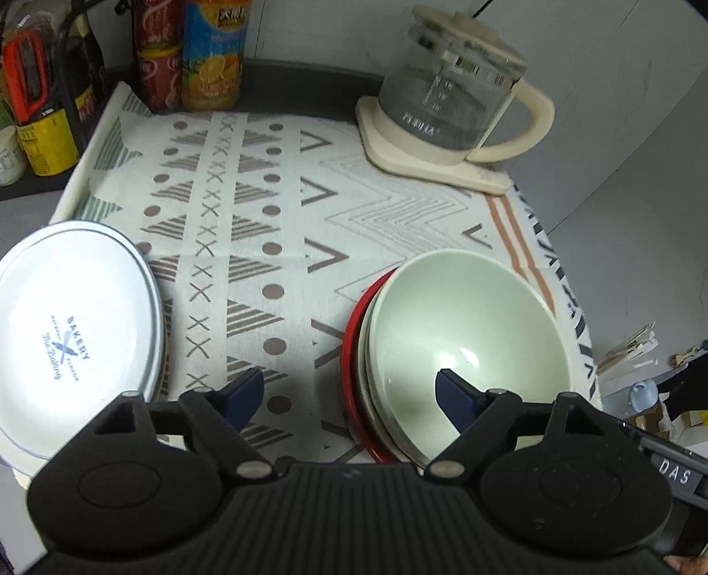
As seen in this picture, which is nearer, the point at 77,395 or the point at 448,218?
the point at 77,395

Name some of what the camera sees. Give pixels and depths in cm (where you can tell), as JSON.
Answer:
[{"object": "white plate", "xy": [75, 319], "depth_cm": 19.9}, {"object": "patterned cloth", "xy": [266, 212], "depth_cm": 30.9}, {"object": "juice bottle", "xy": [213, 53], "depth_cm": 27.9}, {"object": "glass kettle", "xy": [447, 97]}]

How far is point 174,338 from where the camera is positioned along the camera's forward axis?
22.9 centimetres

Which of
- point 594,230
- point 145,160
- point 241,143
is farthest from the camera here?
point 594,230

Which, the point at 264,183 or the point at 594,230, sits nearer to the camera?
the point at 264,183

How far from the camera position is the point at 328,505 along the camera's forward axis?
5.0 centimetres

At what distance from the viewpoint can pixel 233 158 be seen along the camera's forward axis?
331mm

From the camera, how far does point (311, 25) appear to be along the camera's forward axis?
1.124 ft

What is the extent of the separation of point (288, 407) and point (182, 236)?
17.8 centimetres

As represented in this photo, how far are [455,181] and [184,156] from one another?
0.334m

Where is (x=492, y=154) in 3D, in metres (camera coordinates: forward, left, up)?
(0.385, -0.192, 0.189)

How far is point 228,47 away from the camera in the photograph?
11.07 inches

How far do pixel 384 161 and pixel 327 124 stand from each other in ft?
0.338

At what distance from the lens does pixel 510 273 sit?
215 millimetres

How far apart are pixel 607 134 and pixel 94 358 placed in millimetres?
1024

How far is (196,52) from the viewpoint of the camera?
0.271 m

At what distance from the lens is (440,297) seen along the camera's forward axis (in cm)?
22.6

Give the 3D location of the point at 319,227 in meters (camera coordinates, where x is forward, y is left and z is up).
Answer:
(0.318, 0.030, 0.066)
